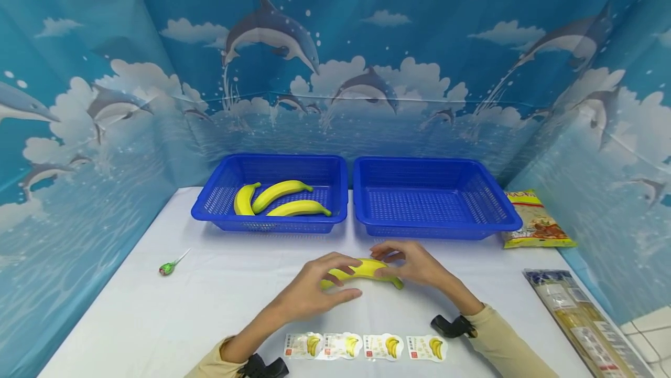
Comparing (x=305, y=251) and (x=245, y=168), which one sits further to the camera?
(x=245, y=168)

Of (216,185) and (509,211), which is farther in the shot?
(216,185)

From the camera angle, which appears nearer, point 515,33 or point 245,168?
point 515,33

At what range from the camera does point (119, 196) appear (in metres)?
0.548

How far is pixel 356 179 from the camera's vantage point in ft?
2.089

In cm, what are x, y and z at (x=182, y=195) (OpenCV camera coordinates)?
(-42.5, 2.3, 73.9)

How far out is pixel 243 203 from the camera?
0.655 metres

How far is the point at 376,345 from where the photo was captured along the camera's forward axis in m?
0.441

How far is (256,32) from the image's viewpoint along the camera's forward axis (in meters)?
0.466

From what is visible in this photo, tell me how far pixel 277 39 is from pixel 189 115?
0.282m

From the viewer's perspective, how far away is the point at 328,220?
1.902 feet

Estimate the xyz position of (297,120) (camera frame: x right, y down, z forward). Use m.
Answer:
(-0.071, -0.188, 0.618)

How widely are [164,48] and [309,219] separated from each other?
492 millimetres

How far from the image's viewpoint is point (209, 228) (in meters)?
0.644

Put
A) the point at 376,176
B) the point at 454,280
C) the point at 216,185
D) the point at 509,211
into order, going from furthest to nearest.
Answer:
the point at 376,176, the point at 216,185, the point at 509,211, the point at 454,280

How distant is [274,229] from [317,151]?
26.8 cm

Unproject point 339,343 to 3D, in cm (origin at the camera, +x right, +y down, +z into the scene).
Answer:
(2.4, 30.6, 44.4)

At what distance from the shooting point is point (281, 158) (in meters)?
0.751

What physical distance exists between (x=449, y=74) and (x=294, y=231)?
0.521 metres

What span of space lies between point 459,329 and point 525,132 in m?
0.527

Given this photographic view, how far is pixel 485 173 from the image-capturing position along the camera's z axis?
0.639 m

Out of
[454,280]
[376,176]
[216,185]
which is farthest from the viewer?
[376,176]

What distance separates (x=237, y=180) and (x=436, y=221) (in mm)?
566
